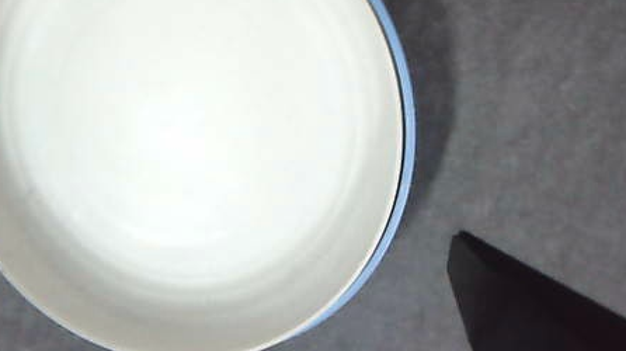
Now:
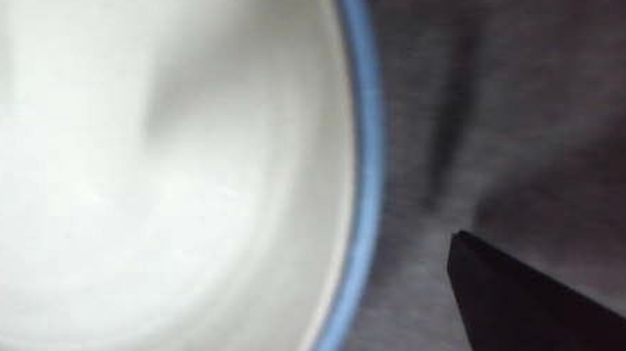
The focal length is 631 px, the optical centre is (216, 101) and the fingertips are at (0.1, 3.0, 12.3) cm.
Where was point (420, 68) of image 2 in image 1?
[431, 102]
